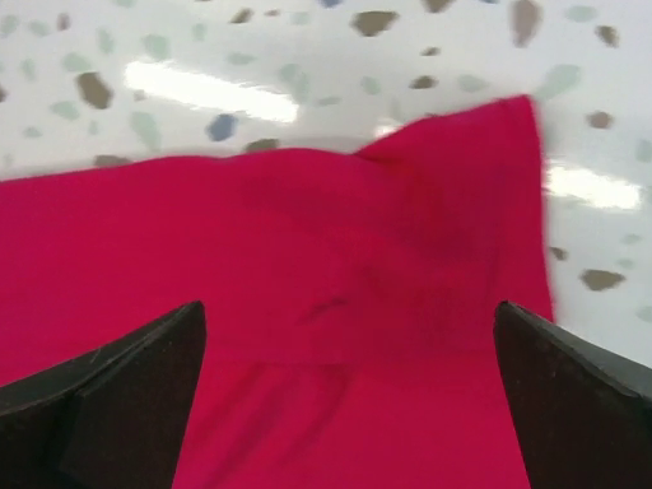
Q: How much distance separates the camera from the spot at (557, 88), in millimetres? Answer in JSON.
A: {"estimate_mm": 218}
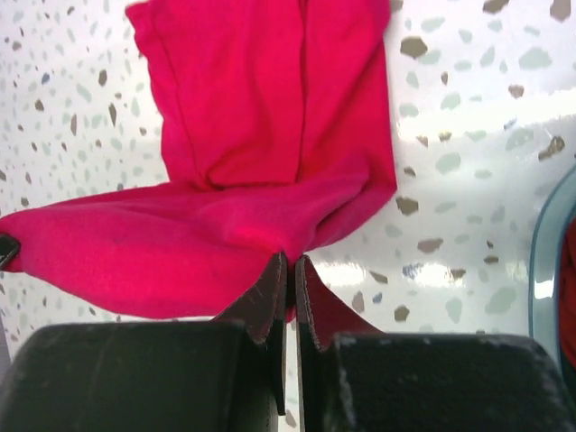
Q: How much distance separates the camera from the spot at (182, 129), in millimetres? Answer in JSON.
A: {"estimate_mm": 386}
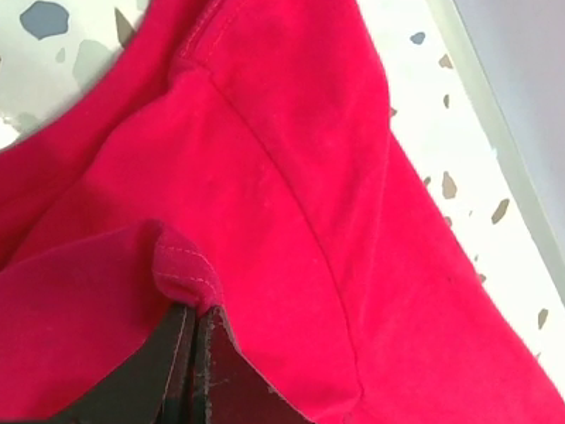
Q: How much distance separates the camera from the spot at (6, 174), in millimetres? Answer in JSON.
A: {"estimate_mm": 177}
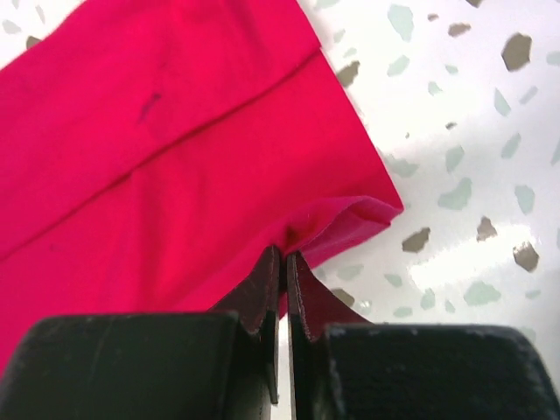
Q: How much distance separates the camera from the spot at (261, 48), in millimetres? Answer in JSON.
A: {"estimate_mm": 207}
